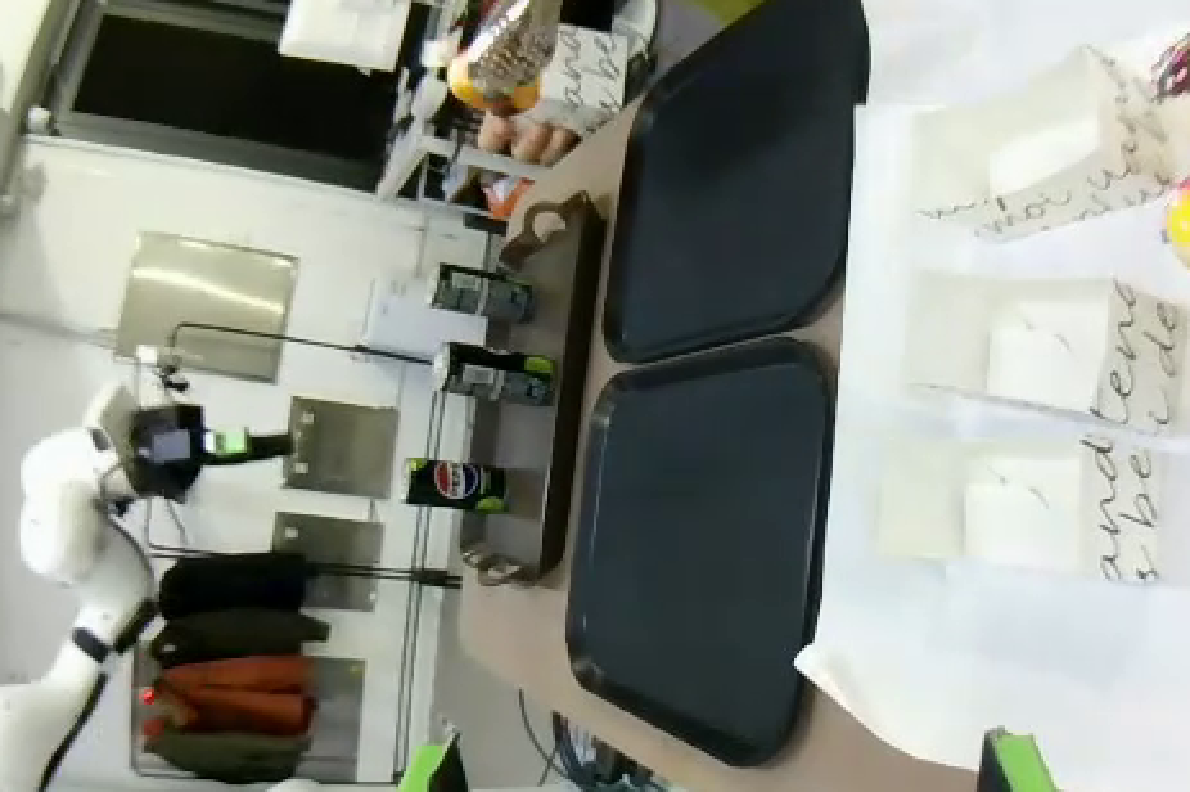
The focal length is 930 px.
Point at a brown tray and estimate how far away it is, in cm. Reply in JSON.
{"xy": [559, 266], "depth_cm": 95.6}
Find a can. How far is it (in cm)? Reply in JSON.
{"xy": [438, 484], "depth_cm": 96.5}
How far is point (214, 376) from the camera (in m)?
3.61
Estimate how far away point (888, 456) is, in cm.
43.2
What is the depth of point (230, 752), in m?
3.54
